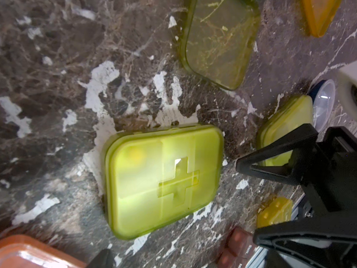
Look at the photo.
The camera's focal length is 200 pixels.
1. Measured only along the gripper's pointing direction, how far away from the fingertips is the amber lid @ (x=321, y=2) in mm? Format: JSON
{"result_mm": 210}
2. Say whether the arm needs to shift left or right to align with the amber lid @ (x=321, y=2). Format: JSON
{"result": "right"}
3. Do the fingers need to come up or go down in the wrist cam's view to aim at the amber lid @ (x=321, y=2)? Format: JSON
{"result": "up"}
